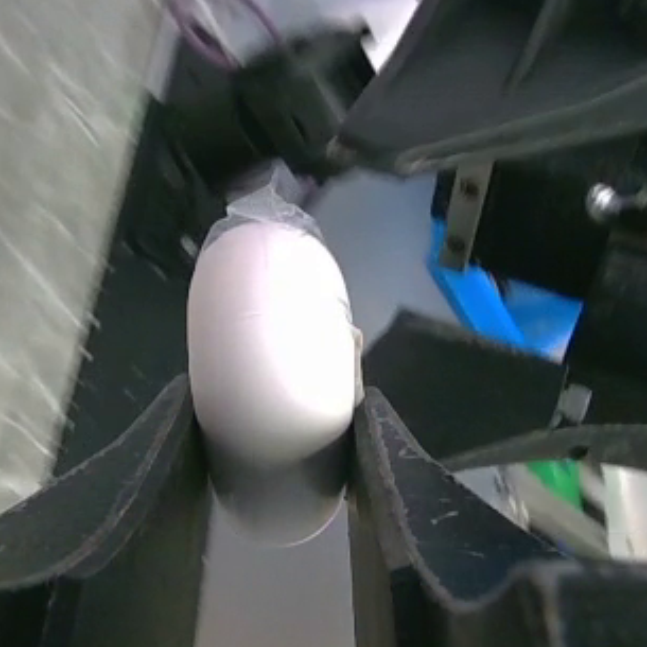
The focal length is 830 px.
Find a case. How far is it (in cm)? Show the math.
Pixel: (270, 359)
Edges: (190, 363), (361, 349)
Size in pixels = sqrt((361 - 190)^2 + (363 - 349)^2) = 172 px
Physical size ≈ 2.5 cm
Distance = focal length * physical size / size in pixels = 830 * 2.5 / 172 = 12.1 cm
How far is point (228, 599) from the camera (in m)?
0.503
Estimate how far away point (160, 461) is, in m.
0.103
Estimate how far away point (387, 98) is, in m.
0.146
